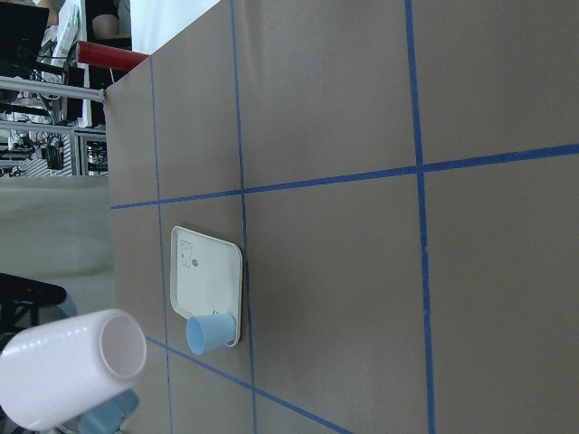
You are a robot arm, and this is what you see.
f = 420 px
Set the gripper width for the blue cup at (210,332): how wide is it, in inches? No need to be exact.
I'd say 3 in.
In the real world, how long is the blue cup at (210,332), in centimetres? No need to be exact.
10 cm or so.
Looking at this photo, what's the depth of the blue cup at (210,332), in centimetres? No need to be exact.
83 cm or so.
